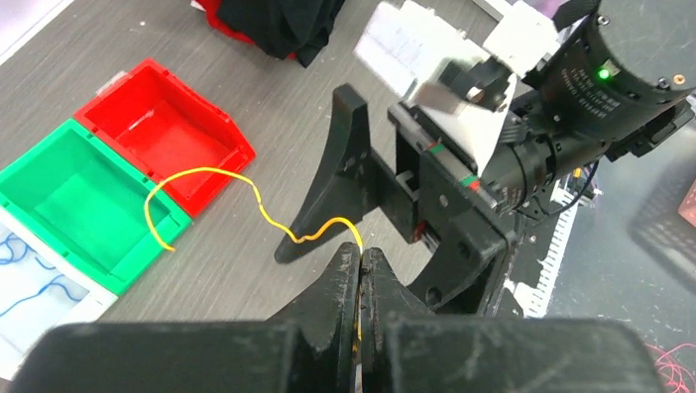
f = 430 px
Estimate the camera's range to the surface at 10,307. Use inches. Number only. 20.1
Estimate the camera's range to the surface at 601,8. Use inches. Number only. 6.8
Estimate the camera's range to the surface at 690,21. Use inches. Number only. 6.8
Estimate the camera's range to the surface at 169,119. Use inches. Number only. 24.5
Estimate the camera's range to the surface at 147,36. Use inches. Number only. 26.3
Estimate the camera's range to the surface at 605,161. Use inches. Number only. 27.3
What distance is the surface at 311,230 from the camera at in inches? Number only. 10.6
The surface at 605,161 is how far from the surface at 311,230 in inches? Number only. 24.6
